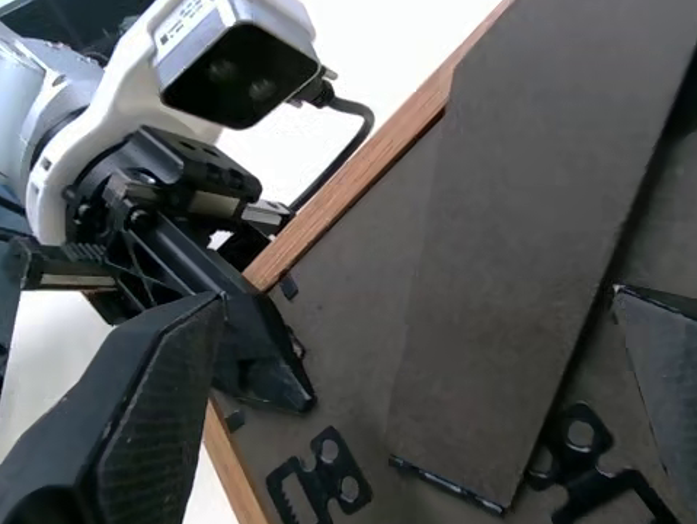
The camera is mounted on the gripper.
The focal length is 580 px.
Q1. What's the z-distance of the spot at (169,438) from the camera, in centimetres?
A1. 7.6 cm

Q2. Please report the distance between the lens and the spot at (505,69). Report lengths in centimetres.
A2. 11.4 cm

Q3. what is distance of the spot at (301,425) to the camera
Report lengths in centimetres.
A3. 13.7 cm

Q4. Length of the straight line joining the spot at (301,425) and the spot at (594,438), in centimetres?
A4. 6.5 cm

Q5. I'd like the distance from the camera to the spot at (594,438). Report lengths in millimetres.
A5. 104 mm

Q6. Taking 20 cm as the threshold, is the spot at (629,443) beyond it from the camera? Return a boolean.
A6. false

